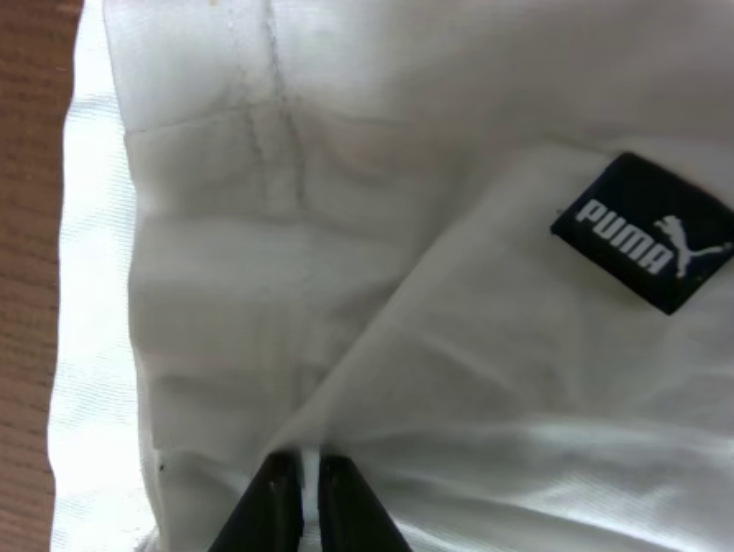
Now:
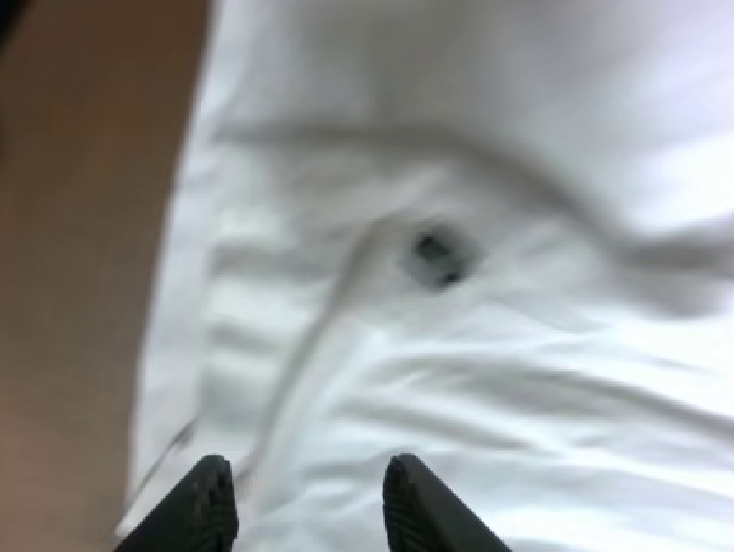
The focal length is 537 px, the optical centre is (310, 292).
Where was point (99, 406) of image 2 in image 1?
out of view
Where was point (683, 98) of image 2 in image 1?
out of view
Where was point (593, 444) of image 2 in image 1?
out of view
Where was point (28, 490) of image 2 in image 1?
out of view
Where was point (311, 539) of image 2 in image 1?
out of view
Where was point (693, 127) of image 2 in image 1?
out of view
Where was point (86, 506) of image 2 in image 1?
out of view
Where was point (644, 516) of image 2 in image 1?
out of view
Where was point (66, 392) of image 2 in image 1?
out of view
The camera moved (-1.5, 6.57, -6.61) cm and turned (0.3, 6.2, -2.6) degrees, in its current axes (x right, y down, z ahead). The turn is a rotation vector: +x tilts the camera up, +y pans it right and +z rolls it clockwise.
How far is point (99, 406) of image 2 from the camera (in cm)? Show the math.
Same point in image 1: out of view, so can't triangulate
Depth ≈ 18.7 cm
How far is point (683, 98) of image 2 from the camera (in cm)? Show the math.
Same point in image 1: out of view, so can't triangulate
Depth ≈ 15.1 cm
